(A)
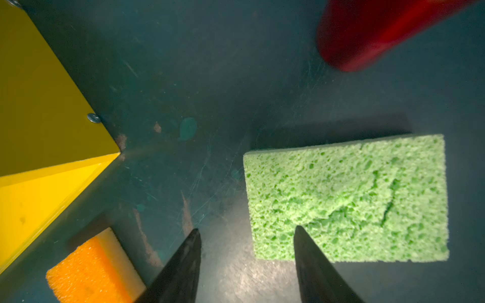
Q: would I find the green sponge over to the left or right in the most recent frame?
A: Right.
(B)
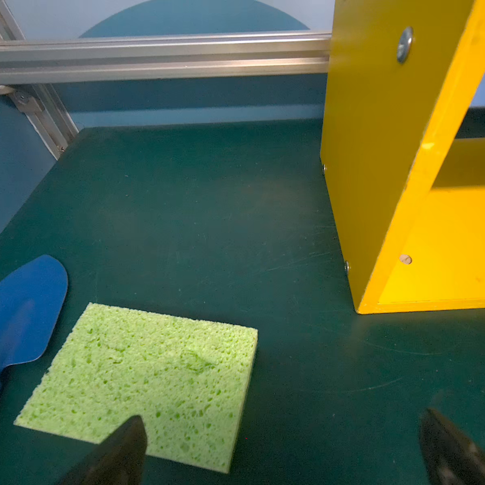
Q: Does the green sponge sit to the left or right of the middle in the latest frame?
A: Left.
